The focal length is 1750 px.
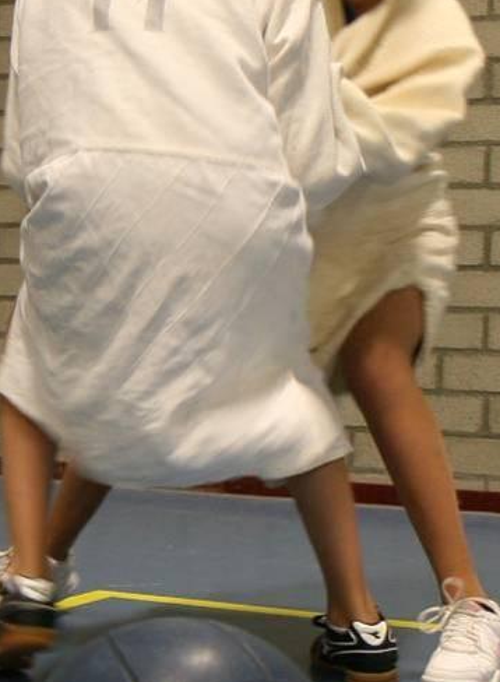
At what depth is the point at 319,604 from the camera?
3.46m

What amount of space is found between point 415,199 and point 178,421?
27.2 inches

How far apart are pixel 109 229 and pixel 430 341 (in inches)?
31.6

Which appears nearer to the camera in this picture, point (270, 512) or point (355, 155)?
point (355, 155)

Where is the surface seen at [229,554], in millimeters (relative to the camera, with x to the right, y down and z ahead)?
(-47, 497, 4073)

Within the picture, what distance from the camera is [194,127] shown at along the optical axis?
2.45 metres

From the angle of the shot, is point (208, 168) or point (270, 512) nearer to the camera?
point (208, 168)

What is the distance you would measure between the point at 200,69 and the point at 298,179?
22 cm

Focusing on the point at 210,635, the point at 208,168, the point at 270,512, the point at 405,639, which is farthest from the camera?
the point at 270,512

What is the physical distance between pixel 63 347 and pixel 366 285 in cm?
62

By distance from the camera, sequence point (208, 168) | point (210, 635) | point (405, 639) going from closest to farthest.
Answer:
point (210, 635), point (208, 168), point (405, 639)

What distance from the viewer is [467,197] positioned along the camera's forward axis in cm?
510

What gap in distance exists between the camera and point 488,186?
200 inches

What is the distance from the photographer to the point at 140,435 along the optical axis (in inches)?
97.1

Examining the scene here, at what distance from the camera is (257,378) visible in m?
2.56

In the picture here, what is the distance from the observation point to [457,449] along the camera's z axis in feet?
16.8

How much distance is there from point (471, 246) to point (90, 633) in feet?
7.70

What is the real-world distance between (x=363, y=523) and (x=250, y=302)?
229cm

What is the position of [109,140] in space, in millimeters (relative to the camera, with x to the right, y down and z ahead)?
(-197, -281, 2450)

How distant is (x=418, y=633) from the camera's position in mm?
3254

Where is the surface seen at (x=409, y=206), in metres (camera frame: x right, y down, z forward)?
(0.27, -0.22, 2.92)

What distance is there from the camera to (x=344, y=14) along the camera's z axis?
3.01m

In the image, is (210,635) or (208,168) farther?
(208,168)
